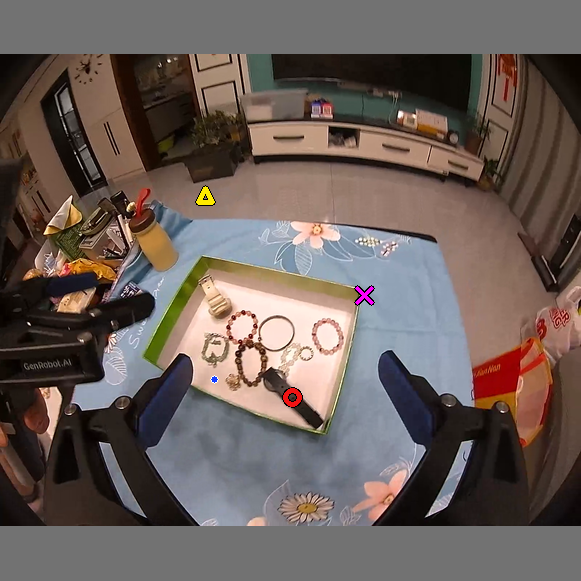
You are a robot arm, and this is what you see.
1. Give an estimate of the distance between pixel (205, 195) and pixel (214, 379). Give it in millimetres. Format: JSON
{"answer_mm": 1499}
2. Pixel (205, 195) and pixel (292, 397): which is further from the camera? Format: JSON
{"answer": "pixel (205, 195)"}
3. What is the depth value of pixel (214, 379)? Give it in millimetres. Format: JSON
{"answer_mm": 322}
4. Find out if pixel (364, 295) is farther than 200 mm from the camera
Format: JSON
{"answer": true}
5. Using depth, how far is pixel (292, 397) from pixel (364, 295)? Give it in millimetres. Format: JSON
{"answer_mm": 221}
